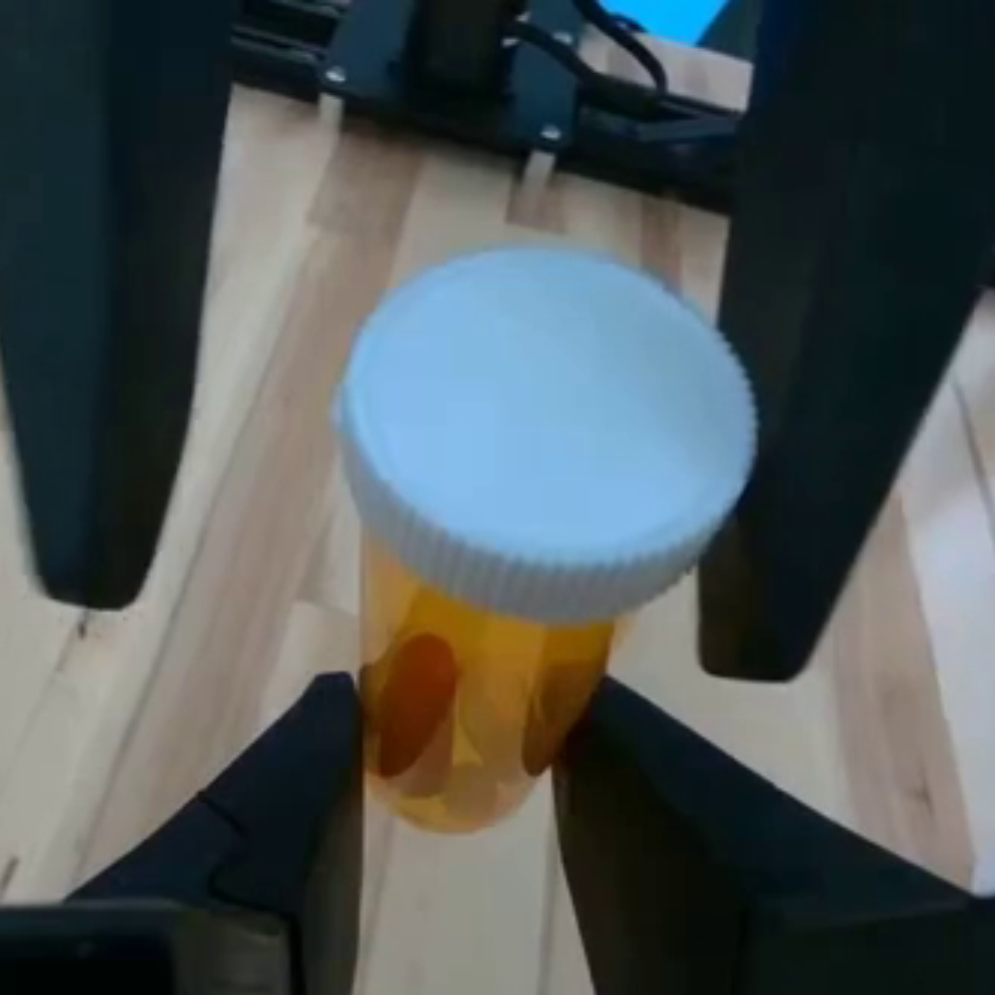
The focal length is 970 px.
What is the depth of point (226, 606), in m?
0.300
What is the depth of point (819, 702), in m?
0.318
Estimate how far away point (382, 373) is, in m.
0.060
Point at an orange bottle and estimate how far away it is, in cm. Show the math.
Position in the image: (546, 451)
Edge pixels: (339, 413), (624, 617)
Span in the image = sqrt((624 - 339)**2 + (617 - 413)**2) = 350 px
Real span ~ 2.1 cm
Distance = focal length * real span / span in the image = 970 * 2.1 / 350 = 5.8 cm
